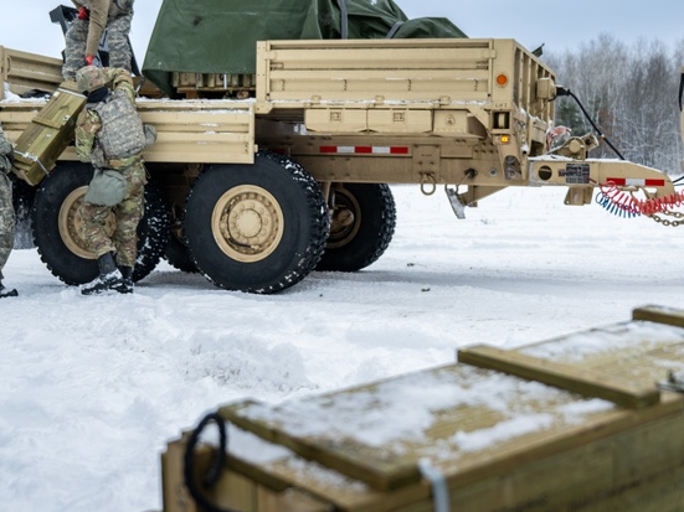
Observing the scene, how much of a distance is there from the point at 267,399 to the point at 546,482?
2783 mm

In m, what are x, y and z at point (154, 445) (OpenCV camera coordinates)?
(-0.73, 0.74, 3.72)

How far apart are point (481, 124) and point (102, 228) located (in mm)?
3175

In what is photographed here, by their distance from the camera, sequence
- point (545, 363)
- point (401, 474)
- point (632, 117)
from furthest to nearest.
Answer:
1. point (632, 117)
2. point (545, 363)
3. point (401, 474)

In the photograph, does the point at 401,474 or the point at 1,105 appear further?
the point at 1,105

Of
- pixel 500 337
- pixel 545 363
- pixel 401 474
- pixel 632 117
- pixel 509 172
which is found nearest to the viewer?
pixel 401 474

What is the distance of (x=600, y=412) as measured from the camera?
1.73 metres

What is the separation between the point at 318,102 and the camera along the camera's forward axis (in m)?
7.34

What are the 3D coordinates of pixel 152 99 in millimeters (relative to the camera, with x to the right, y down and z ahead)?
(-1656, -1379, 8238)

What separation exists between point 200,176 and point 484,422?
251 inches

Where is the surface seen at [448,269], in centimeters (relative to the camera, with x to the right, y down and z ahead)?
(112, 14, 951)

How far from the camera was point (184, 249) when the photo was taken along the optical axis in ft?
31.2

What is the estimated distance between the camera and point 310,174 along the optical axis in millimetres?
8149

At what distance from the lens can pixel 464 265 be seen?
9.82m

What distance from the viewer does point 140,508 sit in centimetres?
315

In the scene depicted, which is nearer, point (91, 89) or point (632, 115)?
point (91, 89)

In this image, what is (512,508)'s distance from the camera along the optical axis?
1.55 meters

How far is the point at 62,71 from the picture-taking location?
840cm

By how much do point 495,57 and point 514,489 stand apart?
583 cm

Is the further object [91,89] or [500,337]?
[91,89]

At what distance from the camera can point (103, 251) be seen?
7683 mm

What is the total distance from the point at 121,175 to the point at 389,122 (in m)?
2.19

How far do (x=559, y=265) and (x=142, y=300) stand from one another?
4606 mm
